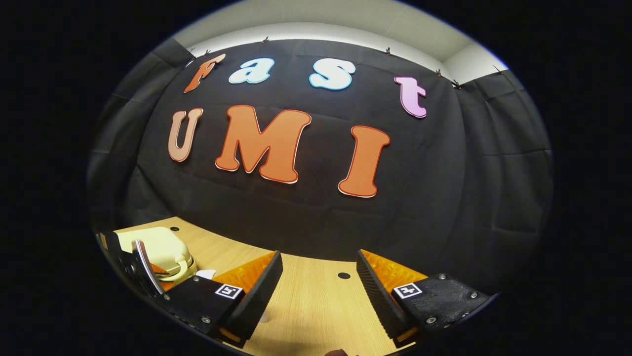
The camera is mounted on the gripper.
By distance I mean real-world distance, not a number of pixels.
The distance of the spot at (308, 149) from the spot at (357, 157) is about 18.3cm.
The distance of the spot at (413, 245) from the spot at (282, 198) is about 66.3cm.
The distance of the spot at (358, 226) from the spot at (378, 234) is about 11.2cm.
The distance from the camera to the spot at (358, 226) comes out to 60.8cm.
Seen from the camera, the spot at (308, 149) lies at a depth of 55.5cm.
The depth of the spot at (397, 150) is 56.4cm.
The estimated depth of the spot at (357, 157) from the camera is 56.6cm.
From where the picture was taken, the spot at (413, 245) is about 61.5cm away.
